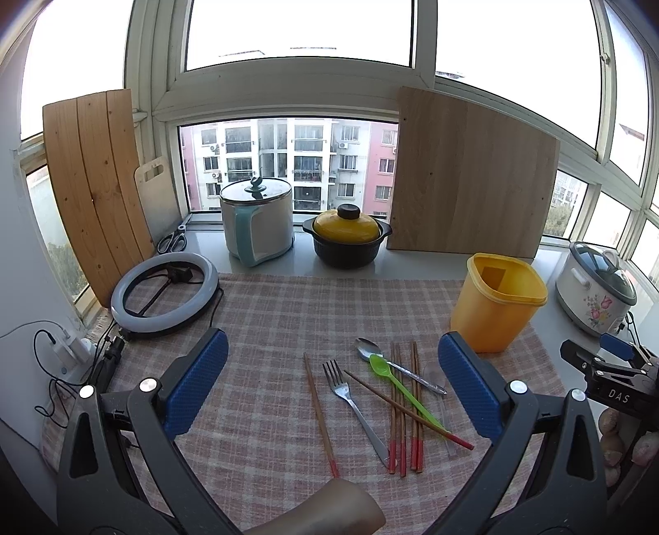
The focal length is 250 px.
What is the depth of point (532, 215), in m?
0.592
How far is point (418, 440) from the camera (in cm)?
25.0
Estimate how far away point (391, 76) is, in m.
0.468
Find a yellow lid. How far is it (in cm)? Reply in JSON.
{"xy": [342, 225], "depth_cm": 52.8}
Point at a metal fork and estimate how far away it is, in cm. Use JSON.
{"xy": [340, 387], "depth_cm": 32.5}
